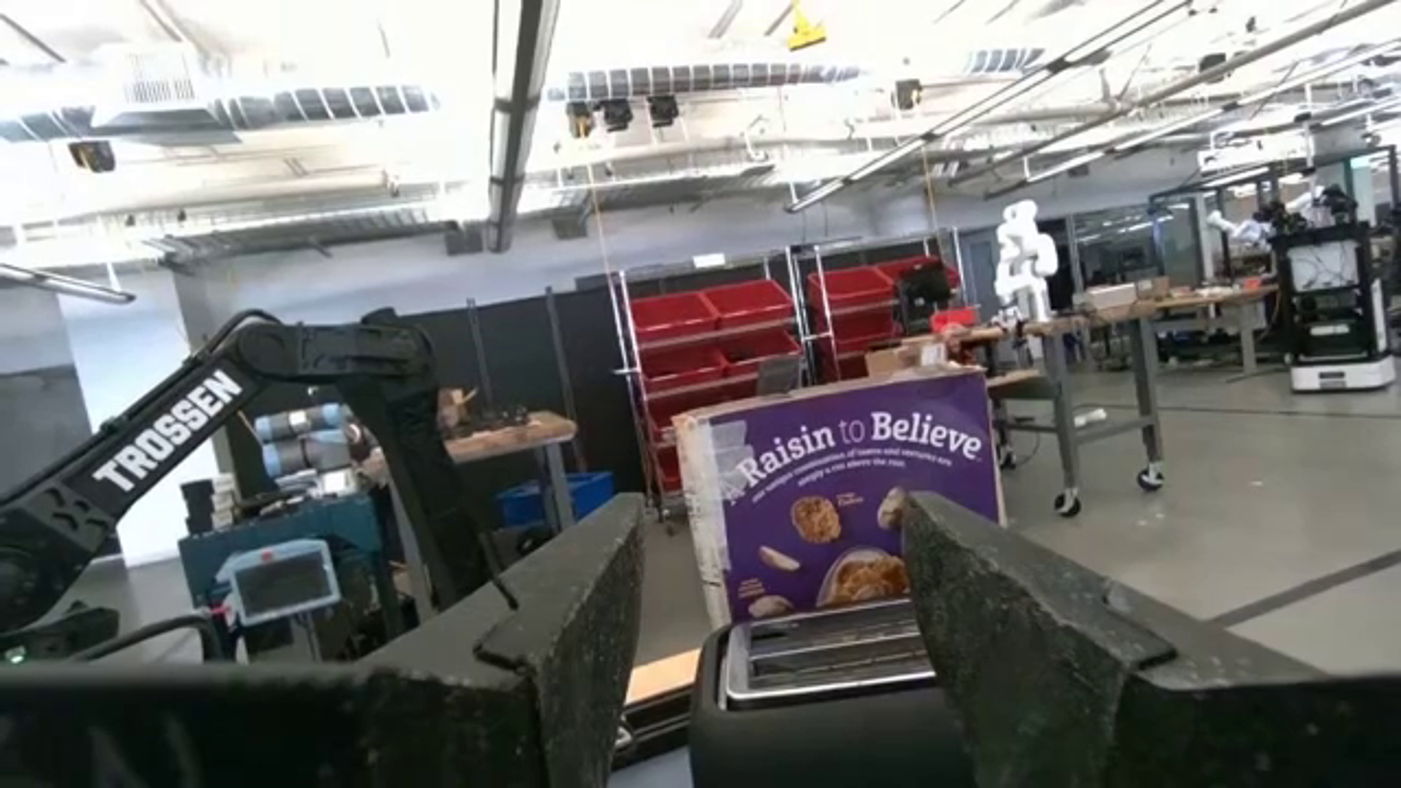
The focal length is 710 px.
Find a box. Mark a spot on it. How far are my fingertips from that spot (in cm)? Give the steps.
Where the fingertips would meet: at (772, 517), depth ≈ 10.9 cm
Box: at (811, 460), depth ≈ 46.3 cm
Forward = object depth - fingertip depth = 46.3 - 10.9 = 35.4 cm
Right of the fingertips ≈ 5.9 cm
Down from the fingertips ≈ 2.3 cm
Distance = √(forward² + right² + down²) = √(35.4² + 5.9² + 2.3²) = 36.0 cm
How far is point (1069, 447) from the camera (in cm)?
330.2
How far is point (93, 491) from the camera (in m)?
0.411
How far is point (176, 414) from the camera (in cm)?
44.6
